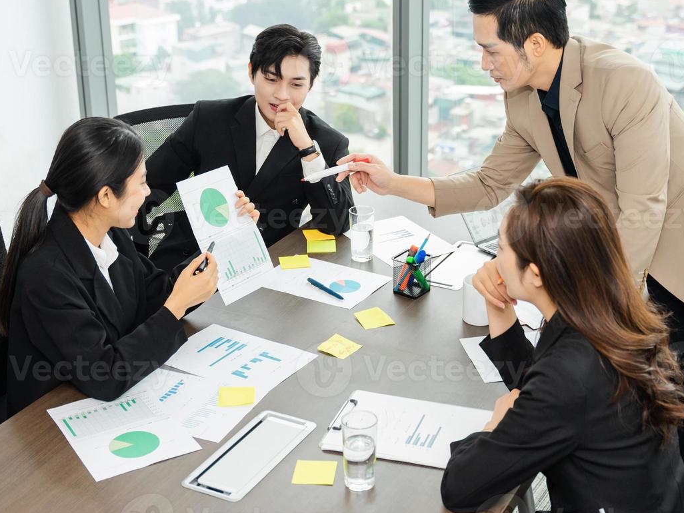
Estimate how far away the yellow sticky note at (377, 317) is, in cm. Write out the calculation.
Edge pixels: (354, 314), (394, 323)
Physical size ≈ 11.0 cm
Size in the image = √((394 - 354)² + (323 - 314)²) = 41 px
Focal length ≈ 880 px
Distance = focal length × physical size / size in the image = 880 × 11.0 / 41 = 236.1 cm
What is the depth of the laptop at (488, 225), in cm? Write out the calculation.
Edge pixels: (462, 217), (515, 198)
Physical size ≈ 18.2 cm
Size in the image = √((515 - 462)² + (217 - 198)²) = 56 px
Distance = focal length × physical size / size in the image = 880 × 18.2 / 56 = 286.0 cm
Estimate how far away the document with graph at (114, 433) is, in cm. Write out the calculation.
Edge pixels: (48, 410), (200, 448)
Physical size ≈ 32.6 cm
Size in the image = √((200 - 48)² + (448 - 410)²) = 157 px
Distance = focal length × physical size / size in the image = 880 × 32.6 / 157 = 182.7 cm
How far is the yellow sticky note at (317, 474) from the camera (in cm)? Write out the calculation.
Edge pixels: (293, 472), (336, 473)
Physical size ≈ 8.5 cm
Size in the image = √((336 - 293)² + (473 - 472)²) = 43 px
Distance = focal length × physical size / size in the image = 880 × 8.5 / 43 = 174.0 cm
